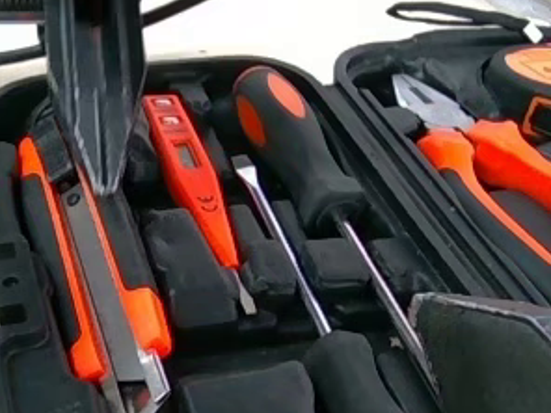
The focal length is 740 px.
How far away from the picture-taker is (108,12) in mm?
231

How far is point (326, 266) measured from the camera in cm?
23.4

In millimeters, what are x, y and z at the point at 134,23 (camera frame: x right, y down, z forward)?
(-43, -57, 232)

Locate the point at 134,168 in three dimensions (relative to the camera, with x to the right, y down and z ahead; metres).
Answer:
(-0.050, -0.014, 0.265)

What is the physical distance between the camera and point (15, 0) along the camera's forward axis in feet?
0.80

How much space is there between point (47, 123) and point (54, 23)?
0.05 meters

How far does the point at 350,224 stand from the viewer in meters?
0.26

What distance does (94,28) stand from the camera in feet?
0.75

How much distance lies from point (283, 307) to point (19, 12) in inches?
5.16

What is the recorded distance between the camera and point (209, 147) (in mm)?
285

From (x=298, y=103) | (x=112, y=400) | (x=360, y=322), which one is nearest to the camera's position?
(x=112, y=400)

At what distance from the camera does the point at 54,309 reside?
20.5cm

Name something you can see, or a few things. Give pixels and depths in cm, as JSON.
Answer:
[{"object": "slim all-orange screwdriver", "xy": [190, 185], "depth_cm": 25.8}, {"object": "orange-black utility knife", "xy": [108, 306], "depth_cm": 20.2}]

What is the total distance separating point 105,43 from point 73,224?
0.184 ft

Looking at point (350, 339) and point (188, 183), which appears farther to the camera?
point (188, 183)

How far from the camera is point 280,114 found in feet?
0.95

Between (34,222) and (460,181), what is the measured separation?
5.76 inches

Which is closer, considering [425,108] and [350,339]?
[350,339]
